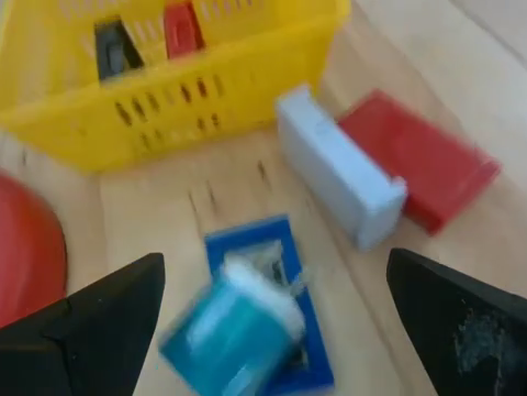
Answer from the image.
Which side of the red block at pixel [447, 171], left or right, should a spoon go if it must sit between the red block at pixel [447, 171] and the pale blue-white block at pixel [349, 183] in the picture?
left
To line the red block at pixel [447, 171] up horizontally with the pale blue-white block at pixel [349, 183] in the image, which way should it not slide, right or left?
right
